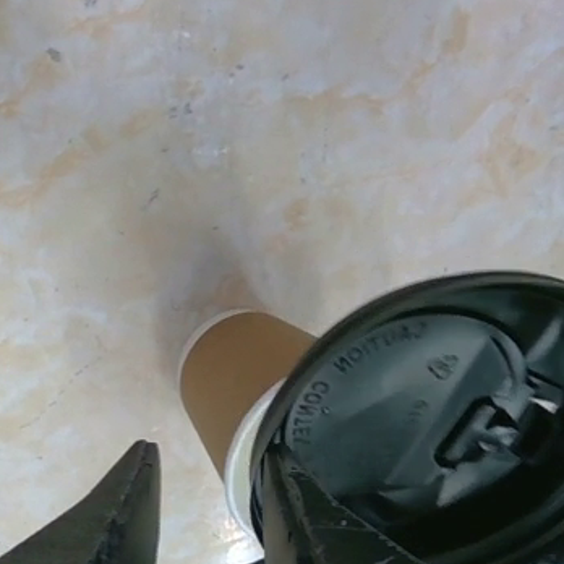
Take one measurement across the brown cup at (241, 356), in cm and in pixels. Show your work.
True size: about 6.3 cm
Opposite edges: (197, 432), (266, 314)
Size in pixels = sqrt((266 - 197)^2 + (432 - 314)^2) = 137 px
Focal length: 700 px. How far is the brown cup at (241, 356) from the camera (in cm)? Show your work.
Distance = focal length * true size / size in pixels = 700 * 6.3 / 137 = 32.2 cm
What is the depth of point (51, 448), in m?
0.336
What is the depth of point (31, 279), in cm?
29.7
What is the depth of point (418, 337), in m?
0.149
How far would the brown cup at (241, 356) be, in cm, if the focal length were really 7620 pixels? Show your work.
Distance = focal length * true size / size in pixels = 7620 * 6.3 / 137 = 350.4 cm
